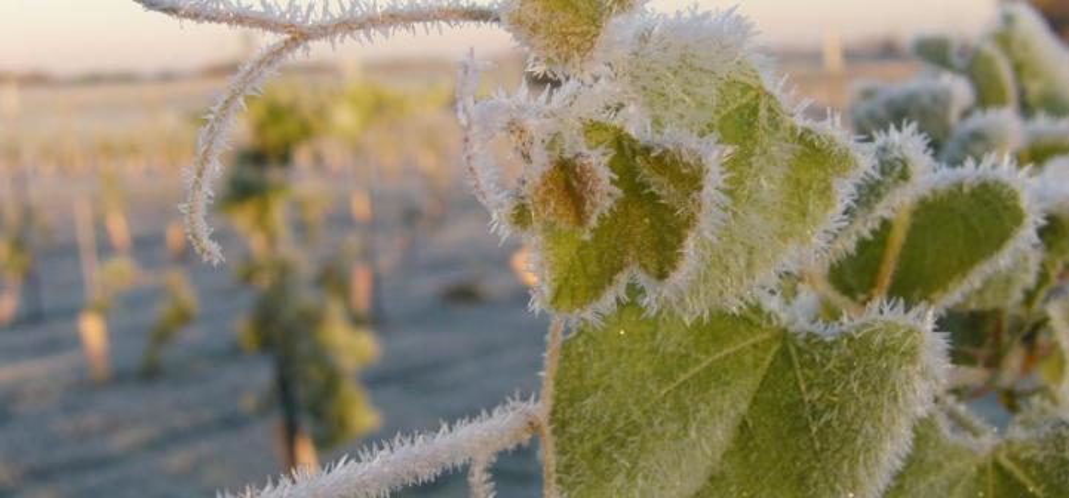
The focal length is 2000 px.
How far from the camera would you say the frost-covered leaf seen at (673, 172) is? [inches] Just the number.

15.4

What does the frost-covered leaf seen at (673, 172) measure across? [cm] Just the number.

6.0

